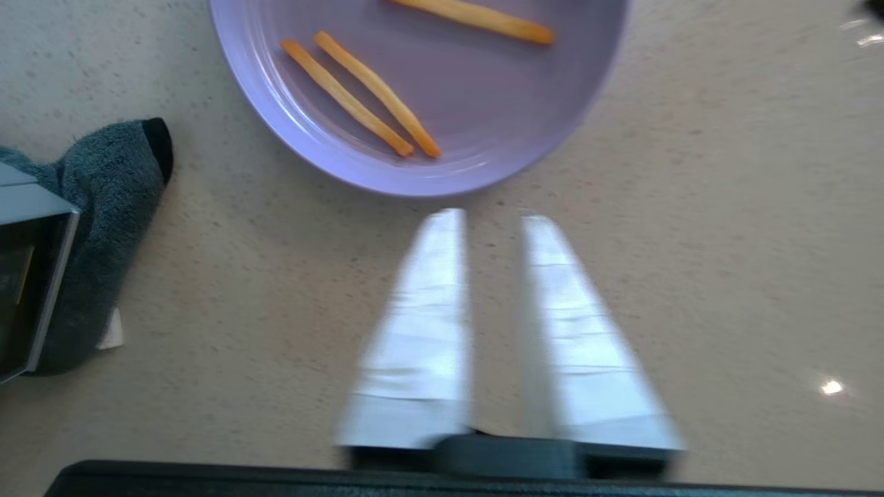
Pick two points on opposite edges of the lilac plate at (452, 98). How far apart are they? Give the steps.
Real size ≈ 17.0 cm
Edges: (248, 98), (593, 98)
Size in the image = 593 - 248 = 345 px
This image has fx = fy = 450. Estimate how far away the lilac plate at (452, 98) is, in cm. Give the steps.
Depth = focal length × real size / size in the image = 450 × 17.0 / 345 = 22.2 cm
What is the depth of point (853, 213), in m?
0.258
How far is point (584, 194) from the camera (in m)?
0.258
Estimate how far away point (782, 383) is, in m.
0.285
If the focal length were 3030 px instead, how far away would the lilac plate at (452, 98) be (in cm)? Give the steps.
Depth = focal length × real size / size in the image = 3030 × 17.0 / 345 = 149.3 cm
